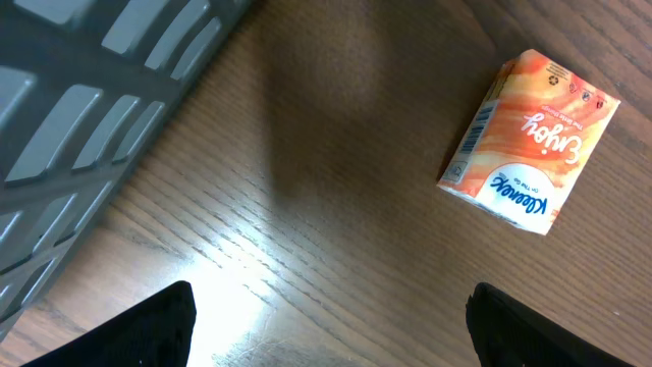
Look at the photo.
**Give me the range from the camera to the point at column 142, row 274. In m, please. Format: JSON**
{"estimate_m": 0.178}

**From this vantage point, how far off is the point at column 419, row 61? In m, please. Format: JSON**
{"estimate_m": 0.176}

**What is the depth value of the point at column 308, row 190? In m, please. Format: JSON**
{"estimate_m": 0.179}

**How far apart are the point at column 144, row 189 and the point at column 308, row 190 in real space, point to point? In m, please. Format: JSON**
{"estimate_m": 0.087}

**How far is the point at column 325, row 68 from where the picture was taken? In m, please. Format: JSON**
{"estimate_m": 0.174}

**camera to the point at column 144, row 189 distance pls
In m, please. Format: JSON**
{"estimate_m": 0.175}

**The point at column 197, row 180 is how far from the camera? In m, please. Format: JSON**
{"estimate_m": 0.176}

